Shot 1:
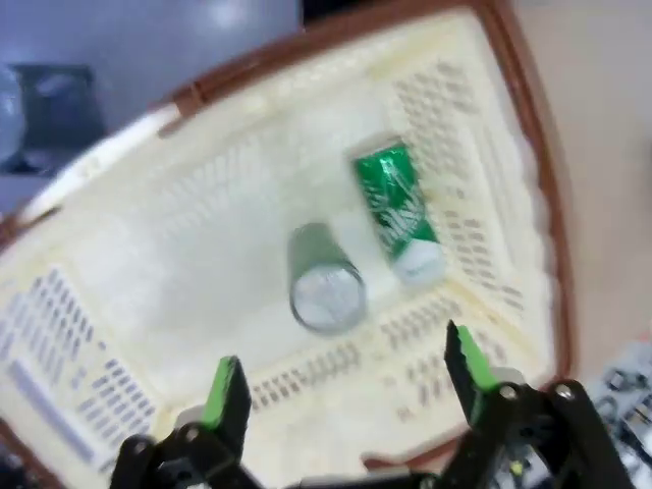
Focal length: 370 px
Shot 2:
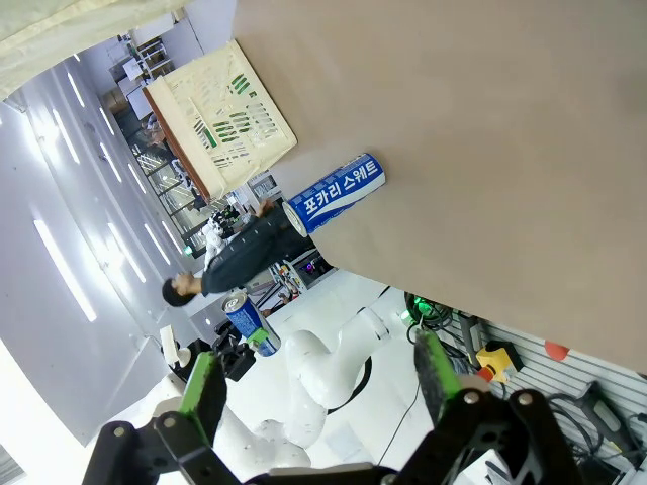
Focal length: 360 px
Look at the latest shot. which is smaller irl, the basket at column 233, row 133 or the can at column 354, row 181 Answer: can
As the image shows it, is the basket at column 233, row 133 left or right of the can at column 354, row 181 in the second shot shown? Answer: left
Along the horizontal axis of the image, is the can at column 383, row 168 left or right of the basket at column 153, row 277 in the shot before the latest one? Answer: right
